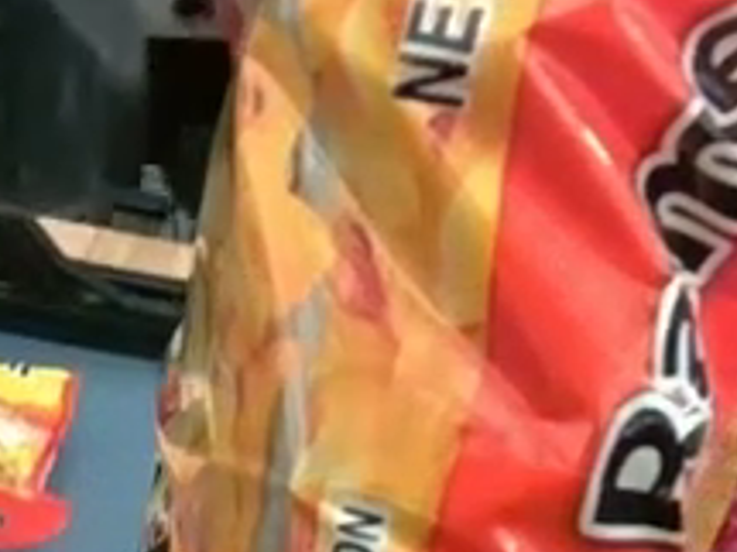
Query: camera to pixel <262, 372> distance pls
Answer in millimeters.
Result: 68 millimetres
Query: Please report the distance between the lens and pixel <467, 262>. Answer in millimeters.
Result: 62 millimetres
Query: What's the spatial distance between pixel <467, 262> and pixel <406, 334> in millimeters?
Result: 5 millimetres
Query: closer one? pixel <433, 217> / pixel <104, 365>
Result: pixel <433, 217>
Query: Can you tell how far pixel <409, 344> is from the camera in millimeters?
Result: 62 millimetres
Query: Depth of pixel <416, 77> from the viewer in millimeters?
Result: 64 millimetres
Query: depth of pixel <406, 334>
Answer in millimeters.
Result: 62 millimetres
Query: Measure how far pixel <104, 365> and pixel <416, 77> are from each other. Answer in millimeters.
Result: 511 millimetres
